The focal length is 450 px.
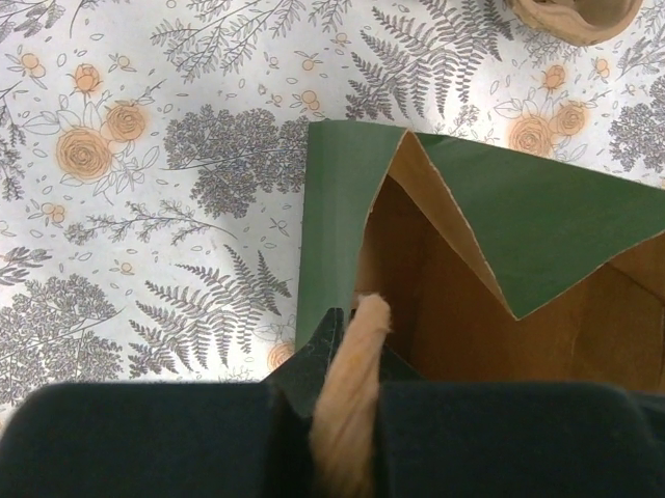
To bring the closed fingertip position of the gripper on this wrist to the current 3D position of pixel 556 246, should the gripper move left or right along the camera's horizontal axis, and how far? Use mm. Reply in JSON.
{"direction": "right", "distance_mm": 53}

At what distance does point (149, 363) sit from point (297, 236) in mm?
171

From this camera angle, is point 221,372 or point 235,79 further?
point 221,372

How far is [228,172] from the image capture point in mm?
366

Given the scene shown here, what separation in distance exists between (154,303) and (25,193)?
0.13 m

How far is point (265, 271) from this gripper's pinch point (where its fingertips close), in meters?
0.25

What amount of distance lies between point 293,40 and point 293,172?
10.1 centimetres

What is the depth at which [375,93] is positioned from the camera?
0.36 meters

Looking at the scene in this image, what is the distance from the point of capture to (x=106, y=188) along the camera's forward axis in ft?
1.18

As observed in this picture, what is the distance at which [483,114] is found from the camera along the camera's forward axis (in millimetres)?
376

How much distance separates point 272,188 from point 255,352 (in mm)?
147

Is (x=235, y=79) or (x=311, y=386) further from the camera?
(x=235, y=79)

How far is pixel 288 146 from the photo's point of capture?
366 millimetres

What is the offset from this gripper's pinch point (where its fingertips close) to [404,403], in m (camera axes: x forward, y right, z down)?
(-0.116, -0.001, -0.009)

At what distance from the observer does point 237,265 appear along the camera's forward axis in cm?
38.3

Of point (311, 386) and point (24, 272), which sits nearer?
point (311, 386)

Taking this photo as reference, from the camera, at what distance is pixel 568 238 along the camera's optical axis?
115mm

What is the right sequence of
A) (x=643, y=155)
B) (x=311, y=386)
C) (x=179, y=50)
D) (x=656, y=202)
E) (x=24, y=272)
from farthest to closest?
(x=643, y=155) > (x=24, y=272) > (x=179, y=50) > (x=656, y=202) > (x=311, y=386)

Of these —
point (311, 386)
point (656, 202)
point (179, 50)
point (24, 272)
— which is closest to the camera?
point (311, 386)

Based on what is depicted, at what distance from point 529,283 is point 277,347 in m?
0.32

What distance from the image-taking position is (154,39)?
0.34 m

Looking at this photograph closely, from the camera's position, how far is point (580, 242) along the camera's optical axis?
0.11 meters

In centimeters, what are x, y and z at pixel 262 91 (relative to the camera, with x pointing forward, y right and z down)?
(35.5, -5.5, -12.4)

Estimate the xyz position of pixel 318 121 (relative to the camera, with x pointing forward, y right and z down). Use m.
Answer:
(0.352, -0.010, -0.099)

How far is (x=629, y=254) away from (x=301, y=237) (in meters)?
0.28

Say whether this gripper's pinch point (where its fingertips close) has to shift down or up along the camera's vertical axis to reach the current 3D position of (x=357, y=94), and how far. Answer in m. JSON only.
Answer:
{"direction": "up", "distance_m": 0.145}

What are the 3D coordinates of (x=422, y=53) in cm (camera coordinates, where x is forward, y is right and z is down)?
(36.0, 7.3, -15.9)
